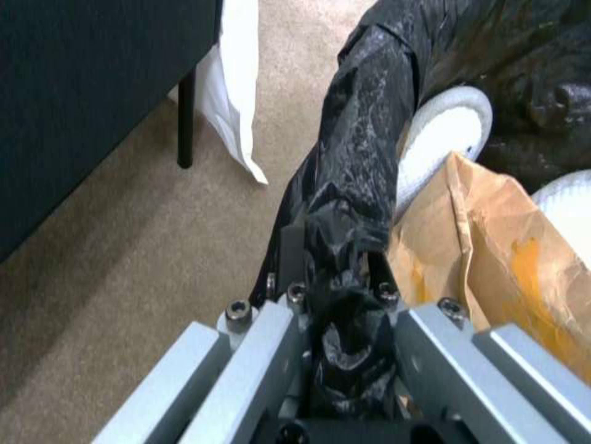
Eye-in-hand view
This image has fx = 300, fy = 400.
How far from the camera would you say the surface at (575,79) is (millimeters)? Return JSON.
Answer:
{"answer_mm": 159}
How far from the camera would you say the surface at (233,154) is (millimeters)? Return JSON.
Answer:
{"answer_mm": 552}
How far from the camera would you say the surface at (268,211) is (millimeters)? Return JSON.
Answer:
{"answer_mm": 556}
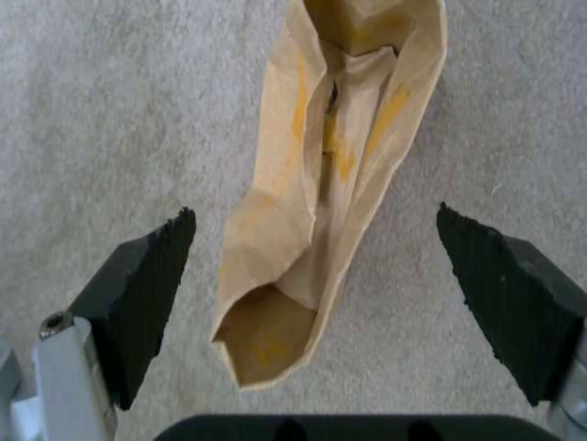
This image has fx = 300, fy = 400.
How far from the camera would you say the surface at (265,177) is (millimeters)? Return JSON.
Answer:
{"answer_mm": 201}
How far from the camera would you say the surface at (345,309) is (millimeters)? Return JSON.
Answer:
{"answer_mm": 202}
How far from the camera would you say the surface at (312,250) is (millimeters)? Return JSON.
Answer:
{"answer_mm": 198}
